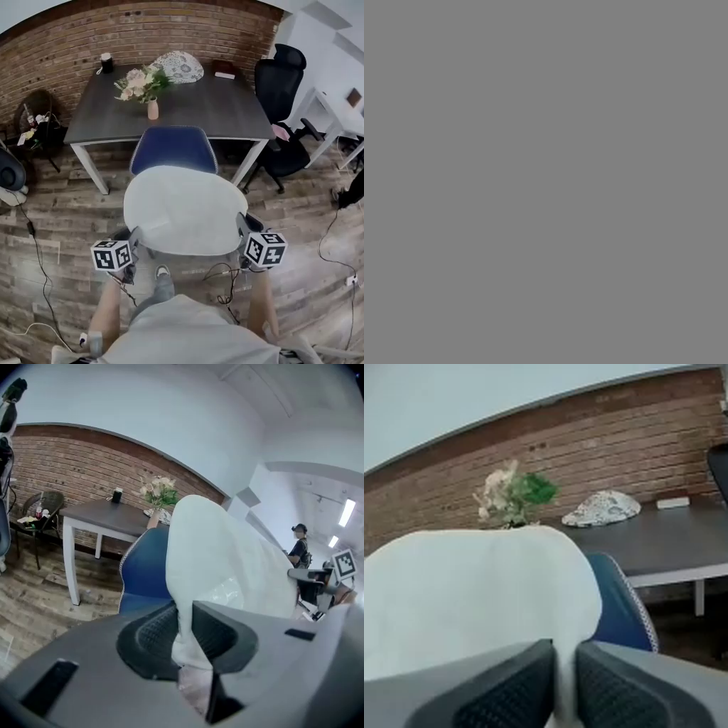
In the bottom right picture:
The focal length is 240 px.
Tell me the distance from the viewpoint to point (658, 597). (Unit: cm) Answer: 143 cm.
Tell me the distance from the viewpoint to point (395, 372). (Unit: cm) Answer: 131 cm.
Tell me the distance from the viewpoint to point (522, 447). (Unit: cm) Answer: 137 cm.
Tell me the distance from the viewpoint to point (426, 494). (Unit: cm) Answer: 170 cm.
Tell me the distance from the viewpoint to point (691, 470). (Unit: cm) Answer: 112 cm.
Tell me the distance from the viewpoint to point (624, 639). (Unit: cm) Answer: 51 cm.
